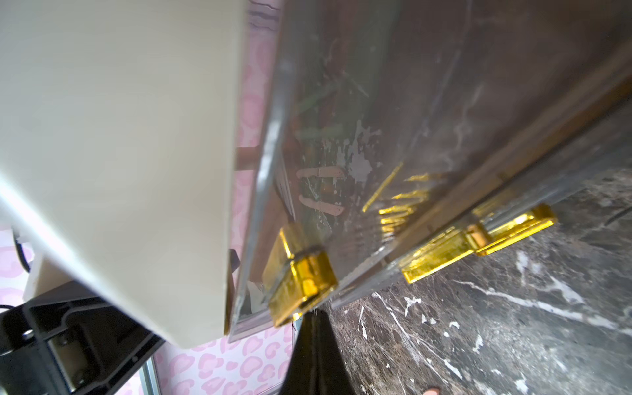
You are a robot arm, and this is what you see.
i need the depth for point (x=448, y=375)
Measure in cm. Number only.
25.8
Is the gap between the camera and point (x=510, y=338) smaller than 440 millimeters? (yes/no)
Yes.
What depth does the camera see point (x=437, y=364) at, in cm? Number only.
27.0
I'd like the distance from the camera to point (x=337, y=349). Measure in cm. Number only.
7.2
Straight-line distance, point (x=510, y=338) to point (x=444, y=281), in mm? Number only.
66
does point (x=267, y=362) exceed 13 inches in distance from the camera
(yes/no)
Yes.
